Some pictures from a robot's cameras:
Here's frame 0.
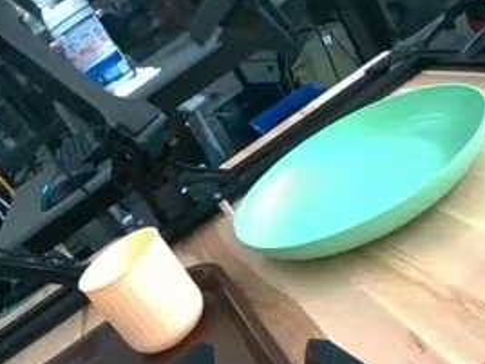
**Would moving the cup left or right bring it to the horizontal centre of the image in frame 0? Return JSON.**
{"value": "right"}

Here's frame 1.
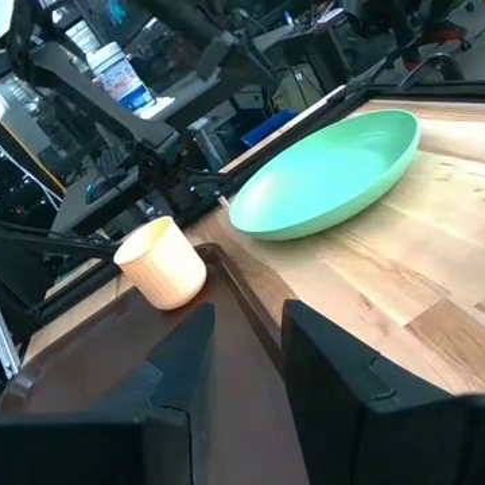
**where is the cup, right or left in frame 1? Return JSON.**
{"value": "left"}

